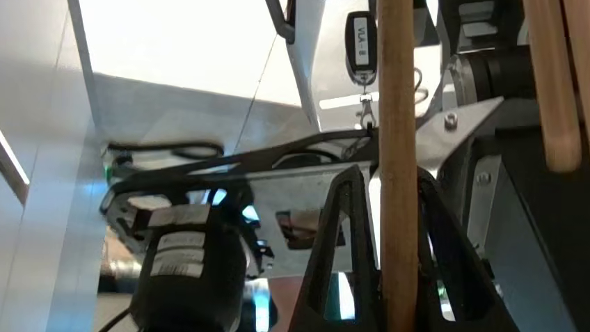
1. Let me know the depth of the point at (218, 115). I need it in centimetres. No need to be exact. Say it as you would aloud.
One hundred twenty-two centimetres
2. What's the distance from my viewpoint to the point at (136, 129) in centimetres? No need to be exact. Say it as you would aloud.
One hundred twenty-six centimetres
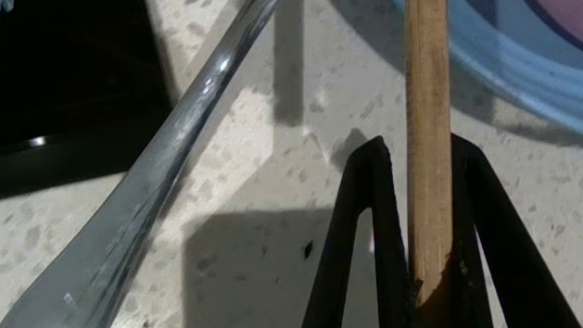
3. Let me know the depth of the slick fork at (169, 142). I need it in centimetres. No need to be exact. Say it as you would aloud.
Fifteen centimetres
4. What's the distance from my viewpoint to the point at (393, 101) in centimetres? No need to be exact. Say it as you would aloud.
Sixteen centimetres
